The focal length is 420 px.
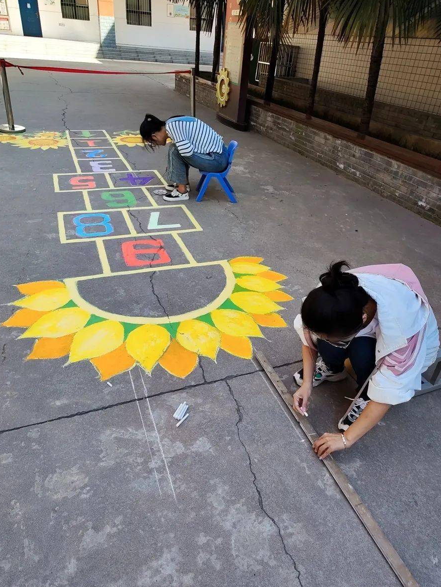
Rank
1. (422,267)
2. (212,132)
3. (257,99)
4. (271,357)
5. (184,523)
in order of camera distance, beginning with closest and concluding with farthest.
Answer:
(184,523), (271,357), (422,267), (212,132), (257,99)

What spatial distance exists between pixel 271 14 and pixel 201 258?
3352mm

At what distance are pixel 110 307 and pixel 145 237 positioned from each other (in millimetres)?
1089

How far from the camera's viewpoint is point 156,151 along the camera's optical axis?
577 cm

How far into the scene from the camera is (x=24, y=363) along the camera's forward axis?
221 centimetres

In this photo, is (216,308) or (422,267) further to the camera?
(422,267)

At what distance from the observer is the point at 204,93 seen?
9.59 metres

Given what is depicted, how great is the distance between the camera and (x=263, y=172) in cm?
544

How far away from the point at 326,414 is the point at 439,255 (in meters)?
2.35

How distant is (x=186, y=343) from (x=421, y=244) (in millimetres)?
2636

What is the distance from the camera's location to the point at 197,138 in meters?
4.03

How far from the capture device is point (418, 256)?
3666 mm

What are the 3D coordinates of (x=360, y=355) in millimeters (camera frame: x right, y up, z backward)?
(610, -271, -1830)

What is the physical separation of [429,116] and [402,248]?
155 inches

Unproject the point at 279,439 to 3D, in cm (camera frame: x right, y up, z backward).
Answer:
(27, -67, -192)

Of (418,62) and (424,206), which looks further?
(418,62)

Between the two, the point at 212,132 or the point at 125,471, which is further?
the point at 212,132

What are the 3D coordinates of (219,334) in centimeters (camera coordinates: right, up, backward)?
(-1, -25, -252)

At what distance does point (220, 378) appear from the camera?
222 centimetres

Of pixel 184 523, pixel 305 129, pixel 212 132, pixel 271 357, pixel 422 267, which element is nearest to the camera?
pixel 184 523

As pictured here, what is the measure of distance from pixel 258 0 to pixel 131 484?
515 cm

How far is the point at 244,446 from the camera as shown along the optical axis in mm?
1878

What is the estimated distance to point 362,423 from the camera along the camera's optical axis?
1.64 m
